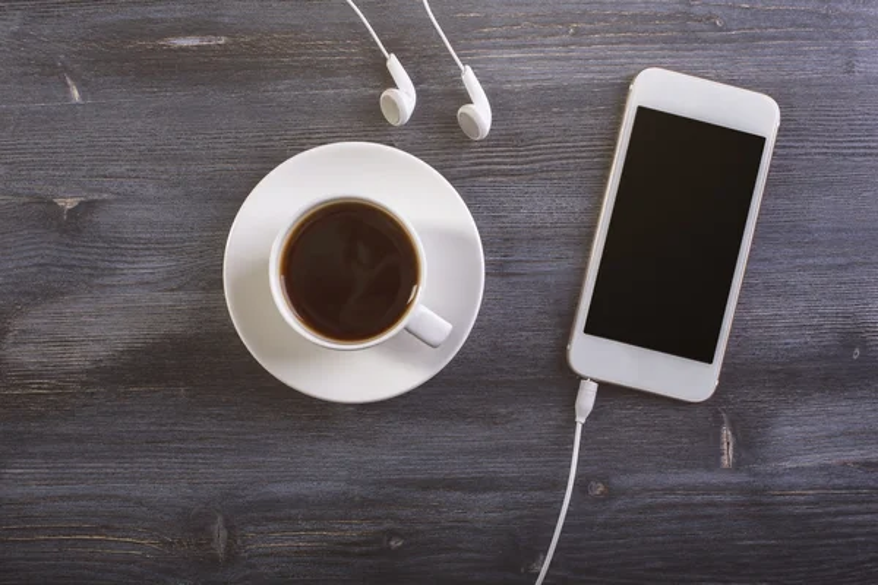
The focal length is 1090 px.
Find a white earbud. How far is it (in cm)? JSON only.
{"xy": [476, 108], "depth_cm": 43.0}
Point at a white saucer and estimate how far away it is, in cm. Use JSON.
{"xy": [439, 288], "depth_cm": 42.3}
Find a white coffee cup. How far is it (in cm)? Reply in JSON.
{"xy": [409, 318], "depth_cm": 38.9}
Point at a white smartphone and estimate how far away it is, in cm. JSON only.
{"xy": [673, 236], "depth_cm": 44.2}
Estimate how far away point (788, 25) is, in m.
0.449
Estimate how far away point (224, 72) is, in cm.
44.5
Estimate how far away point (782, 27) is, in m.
0.449
